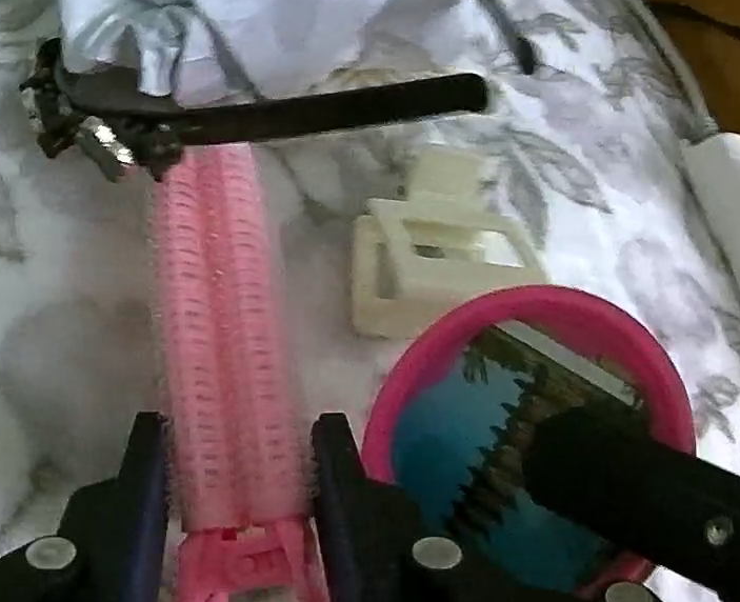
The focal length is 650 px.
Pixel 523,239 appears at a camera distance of 0.202 m.
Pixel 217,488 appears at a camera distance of 0.112 m.
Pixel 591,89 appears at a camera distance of 0.290 m.
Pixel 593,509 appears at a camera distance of 0.115 m.
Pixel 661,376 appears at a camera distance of 0.128 m.
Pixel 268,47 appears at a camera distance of 0.137 m.
